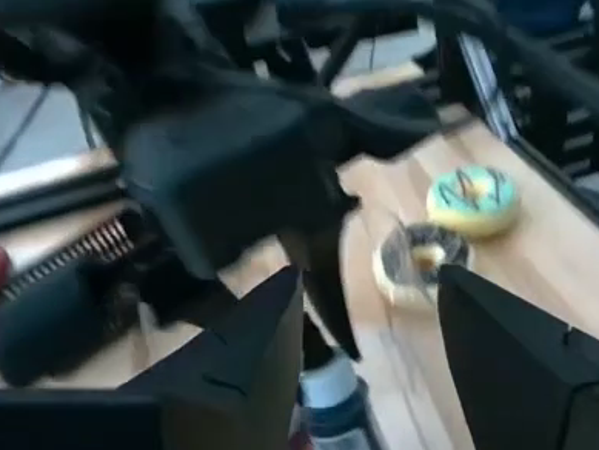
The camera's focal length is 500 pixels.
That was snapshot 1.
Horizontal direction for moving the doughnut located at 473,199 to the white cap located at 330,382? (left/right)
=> left
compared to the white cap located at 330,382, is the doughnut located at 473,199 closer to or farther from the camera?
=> farther
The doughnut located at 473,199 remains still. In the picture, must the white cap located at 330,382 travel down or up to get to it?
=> up
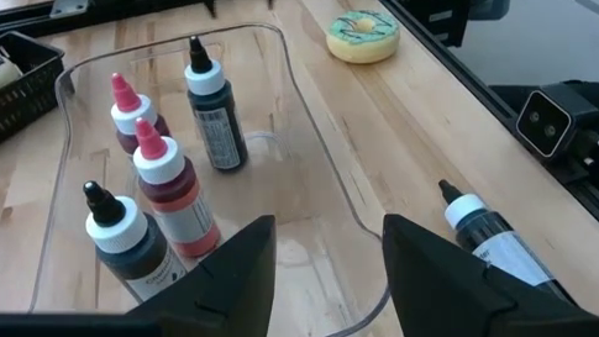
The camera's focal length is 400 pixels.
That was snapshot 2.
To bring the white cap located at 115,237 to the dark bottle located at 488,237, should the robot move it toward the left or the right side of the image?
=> right
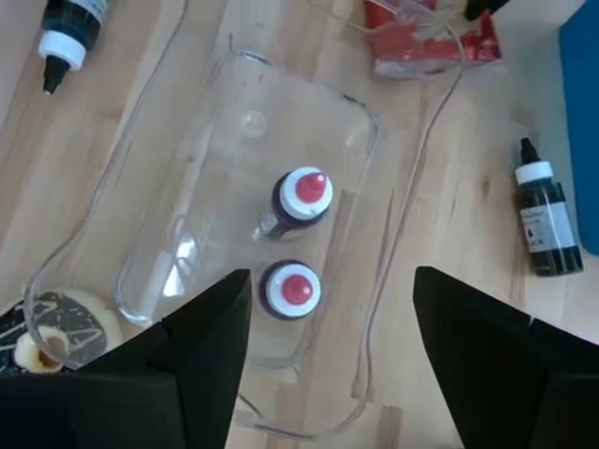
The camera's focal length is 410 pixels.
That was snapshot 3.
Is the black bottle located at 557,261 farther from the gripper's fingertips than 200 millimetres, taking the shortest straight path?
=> yes
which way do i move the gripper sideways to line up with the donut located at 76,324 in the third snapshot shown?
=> left
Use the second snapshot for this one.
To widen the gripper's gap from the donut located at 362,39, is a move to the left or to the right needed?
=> left
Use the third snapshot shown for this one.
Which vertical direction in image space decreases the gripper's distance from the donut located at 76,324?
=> down
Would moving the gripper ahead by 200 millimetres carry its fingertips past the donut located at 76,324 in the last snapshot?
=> yes
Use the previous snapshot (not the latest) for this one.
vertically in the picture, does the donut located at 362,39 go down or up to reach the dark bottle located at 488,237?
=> down
